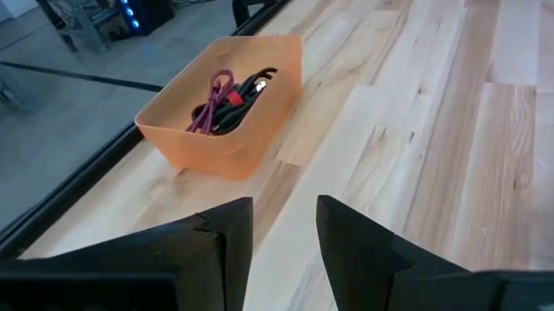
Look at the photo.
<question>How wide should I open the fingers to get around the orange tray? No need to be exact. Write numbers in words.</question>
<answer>Twenty-one centimetres.</answer>
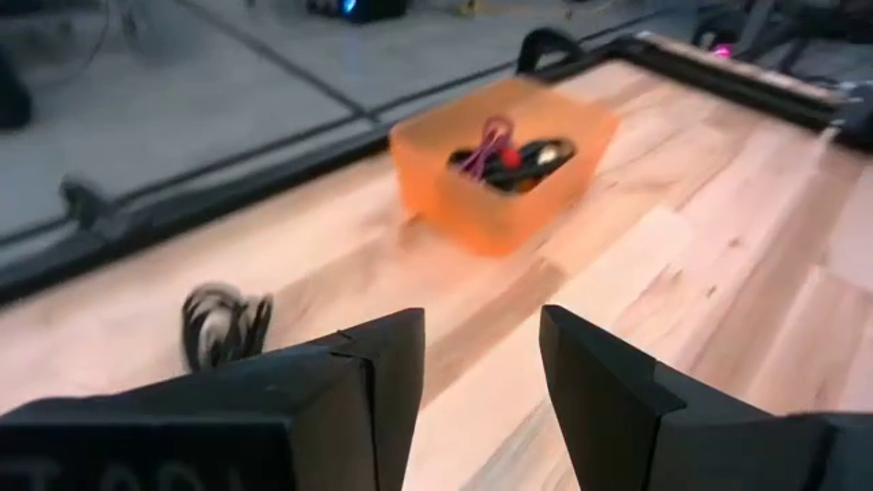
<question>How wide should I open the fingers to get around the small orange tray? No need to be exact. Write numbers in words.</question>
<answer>Twenty-one centimetres.</answer>
